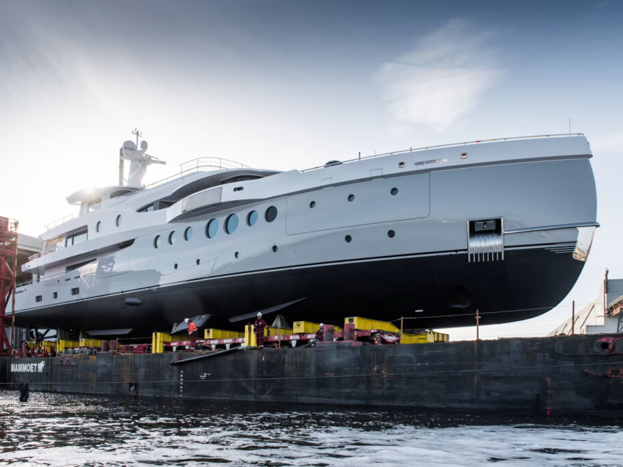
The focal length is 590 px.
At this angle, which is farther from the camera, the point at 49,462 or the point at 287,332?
the point at 287,332

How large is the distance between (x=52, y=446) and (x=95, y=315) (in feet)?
53.2

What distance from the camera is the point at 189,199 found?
20243 millimetres

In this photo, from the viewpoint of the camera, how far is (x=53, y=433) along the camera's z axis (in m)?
10.8

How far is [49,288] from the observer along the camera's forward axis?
27497mm

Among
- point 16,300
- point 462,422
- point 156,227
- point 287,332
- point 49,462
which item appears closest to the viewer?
point 49,462

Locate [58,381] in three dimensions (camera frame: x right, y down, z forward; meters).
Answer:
(-10.37, 6.06, 24.15)

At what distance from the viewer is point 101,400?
18.7 meters

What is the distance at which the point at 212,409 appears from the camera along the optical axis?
1476 cm

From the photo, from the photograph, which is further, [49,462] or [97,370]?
[97,370]

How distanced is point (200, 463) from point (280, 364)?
809 centimetres

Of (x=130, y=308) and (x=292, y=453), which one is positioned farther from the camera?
(x=130, y=308)

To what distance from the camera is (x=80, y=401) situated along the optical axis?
18558 millimetres

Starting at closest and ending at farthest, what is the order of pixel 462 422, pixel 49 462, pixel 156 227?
pixel 49 462
pixel 462 422
pixel 156 227

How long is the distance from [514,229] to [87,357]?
16.5m

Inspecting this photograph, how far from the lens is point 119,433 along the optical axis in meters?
10.8

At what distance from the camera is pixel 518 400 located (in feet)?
40.6

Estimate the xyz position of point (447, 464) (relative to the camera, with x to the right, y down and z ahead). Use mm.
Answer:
(1769, 3003, 7700)

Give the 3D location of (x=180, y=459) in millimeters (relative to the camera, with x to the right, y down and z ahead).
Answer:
(-1829, 3139, 8210)

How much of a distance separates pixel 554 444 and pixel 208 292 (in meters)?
12.8

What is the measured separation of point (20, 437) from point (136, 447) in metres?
2.68

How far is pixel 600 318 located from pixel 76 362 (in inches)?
1256

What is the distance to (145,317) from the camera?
2268cm
